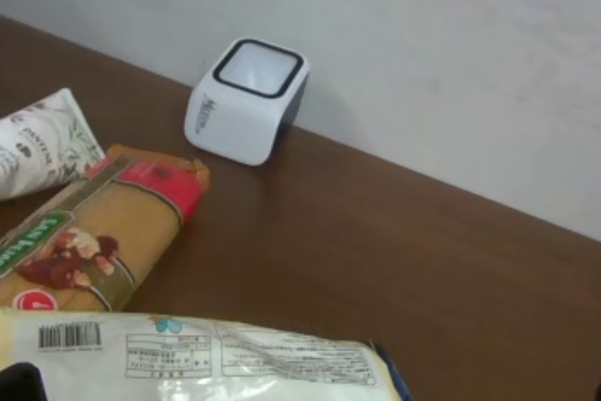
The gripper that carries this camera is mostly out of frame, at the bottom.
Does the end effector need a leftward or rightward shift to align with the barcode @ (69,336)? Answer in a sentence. In this image, the barcode @ (69,336) sits on the gripper's left.
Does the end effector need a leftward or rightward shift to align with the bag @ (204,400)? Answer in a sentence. In this image, the bag @ (204,400) sits on the gripper's left.
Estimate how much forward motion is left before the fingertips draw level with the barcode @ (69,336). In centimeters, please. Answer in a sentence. Along the gripper's pointing direction, the barcode @ (69,336) lies ahead of the fingertips by 12.6 cm.
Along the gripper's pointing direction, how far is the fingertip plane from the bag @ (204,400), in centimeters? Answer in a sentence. Along where the gripper points, the separation between its tips and the bag @ (204,400) is 12.2 cm.
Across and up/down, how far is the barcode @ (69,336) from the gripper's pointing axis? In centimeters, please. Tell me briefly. You'd move 11.1 cm left and 9.1 cm down.
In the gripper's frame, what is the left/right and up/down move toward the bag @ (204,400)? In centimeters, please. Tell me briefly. Move the gripper 5.3 cm left and 12.4 cm down.
